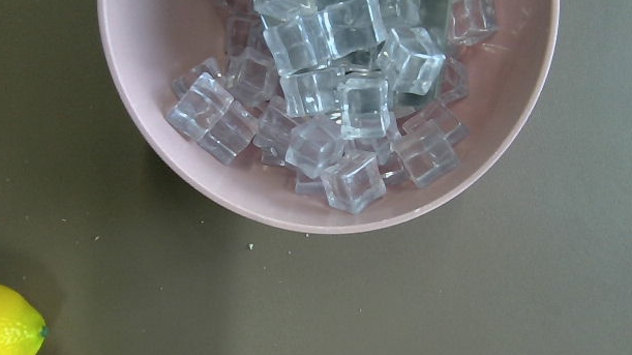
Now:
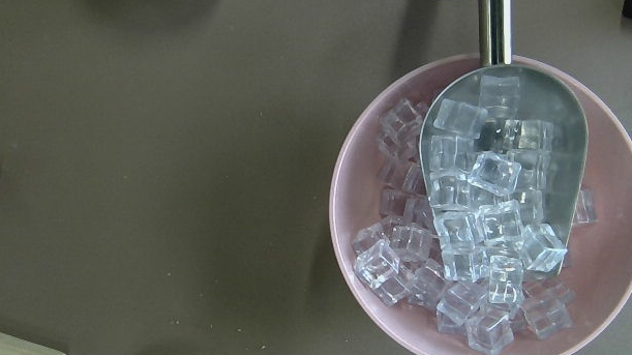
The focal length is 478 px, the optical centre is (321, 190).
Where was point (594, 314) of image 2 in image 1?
[486, 147]
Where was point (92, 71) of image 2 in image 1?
out of view
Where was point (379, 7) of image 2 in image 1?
out of view
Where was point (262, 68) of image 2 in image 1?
out of view
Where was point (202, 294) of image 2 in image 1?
[8, 178]
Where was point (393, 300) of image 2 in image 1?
[232, 156]
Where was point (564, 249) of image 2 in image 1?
[442, 59]
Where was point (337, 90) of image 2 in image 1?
out of view
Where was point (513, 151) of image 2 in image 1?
out of view
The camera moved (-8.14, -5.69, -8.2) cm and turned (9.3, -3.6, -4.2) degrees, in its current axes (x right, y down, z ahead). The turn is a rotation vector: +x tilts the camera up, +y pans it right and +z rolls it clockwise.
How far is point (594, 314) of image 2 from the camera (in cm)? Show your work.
Same point in image 1: (486, 147)
Lens distortion: small
Without the rotation = (486, 147) rotated by (-9.3, 3.6, 4.2) degrees = (520, 238)
Parallax in y = 238 - 314 = -76 px
Pixels from centre = 238 - 190 = 48 px
Depth = (focal length * move down - pixels from centre * move ahead) / parallax = (478 * (-5.69) - 48 * (-8.2)) / (-76) = (-2719.82 - (-393.6)) / (-76) = -2326.22 / (-76) = 30.6 cm
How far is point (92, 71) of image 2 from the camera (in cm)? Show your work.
Same point in image 1: out of view, so can't triangulate
Depth by eye ≈ 41.0 cm
